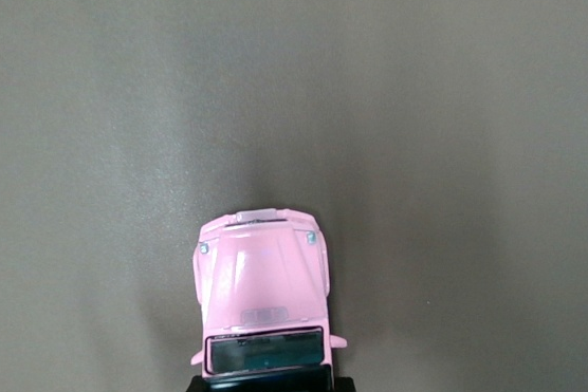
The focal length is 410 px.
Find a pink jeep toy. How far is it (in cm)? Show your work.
Pixel: (260, 259)
Edge pixels: (253, 210), (270, 369)
Size in pixels = sqrt((270 - 253)**2 + (369 - 210)**2) = 160 px
Physical size ~ 6.0 cm
Distance = focal length * physical size / size in pixels = 410 * 6.0 / 160 = 15.4 cm
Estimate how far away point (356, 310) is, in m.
0.18
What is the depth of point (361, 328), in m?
0.18
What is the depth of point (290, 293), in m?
0.15
